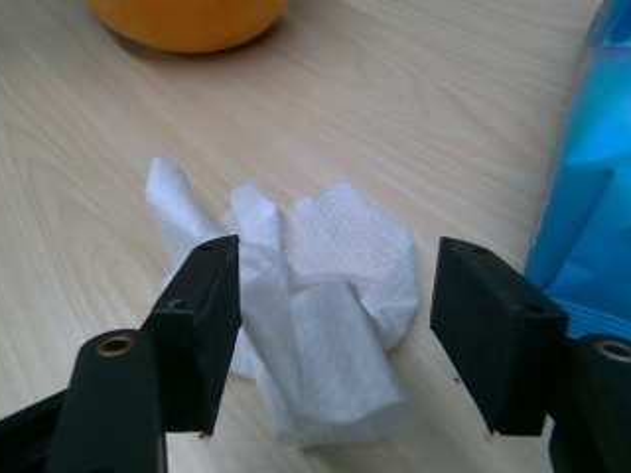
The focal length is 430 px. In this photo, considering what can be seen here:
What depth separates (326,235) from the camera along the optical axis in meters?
0.179

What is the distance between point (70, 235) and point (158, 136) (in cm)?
7.0

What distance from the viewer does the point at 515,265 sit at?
0.168 meters

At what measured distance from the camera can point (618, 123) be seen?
13.2cm

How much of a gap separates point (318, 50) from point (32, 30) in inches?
8.62

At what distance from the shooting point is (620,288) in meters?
0.122

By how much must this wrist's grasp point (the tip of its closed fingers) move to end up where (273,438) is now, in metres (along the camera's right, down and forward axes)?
(-0.017, 0.058, 0.024)

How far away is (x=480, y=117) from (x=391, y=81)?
0.172ft

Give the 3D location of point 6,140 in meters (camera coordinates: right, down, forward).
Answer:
(-0.174, -0.054, 0.232)

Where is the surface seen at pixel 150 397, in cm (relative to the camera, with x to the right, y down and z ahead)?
(-2.2, 2.1, 5.5)

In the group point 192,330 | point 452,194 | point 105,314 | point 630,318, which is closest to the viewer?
point 192,330

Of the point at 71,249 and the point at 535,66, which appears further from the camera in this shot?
the point at 535,66

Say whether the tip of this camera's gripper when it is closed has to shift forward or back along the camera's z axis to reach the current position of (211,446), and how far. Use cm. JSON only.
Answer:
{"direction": "forward", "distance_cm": 2.4}

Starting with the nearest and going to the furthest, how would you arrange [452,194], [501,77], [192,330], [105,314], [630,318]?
[192,330] < [630,318] < [105,314] < [452,194] < [501,77]

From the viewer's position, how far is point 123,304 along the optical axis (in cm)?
16.8

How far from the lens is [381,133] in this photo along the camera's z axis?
0.215 m

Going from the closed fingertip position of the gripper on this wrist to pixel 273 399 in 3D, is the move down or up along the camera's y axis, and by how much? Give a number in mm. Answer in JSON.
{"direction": "down", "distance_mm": 45}

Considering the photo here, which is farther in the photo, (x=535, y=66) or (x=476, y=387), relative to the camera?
(x=535, y=66)

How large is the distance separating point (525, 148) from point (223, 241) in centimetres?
16.3

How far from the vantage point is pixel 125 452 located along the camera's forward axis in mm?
47

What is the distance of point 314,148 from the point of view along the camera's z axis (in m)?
0.212

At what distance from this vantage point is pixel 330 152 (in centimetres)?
21.0

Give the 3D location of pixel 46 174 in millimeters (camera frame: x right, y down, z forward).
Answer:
(-139, -32, 214)

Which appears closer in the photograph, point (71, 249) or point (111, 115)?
point (71, 249)

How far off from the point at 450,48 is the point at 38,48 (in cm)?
27.6

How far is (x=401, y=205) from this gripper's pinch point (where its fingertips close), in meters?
0.085

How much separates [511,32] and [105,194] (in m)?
0.246
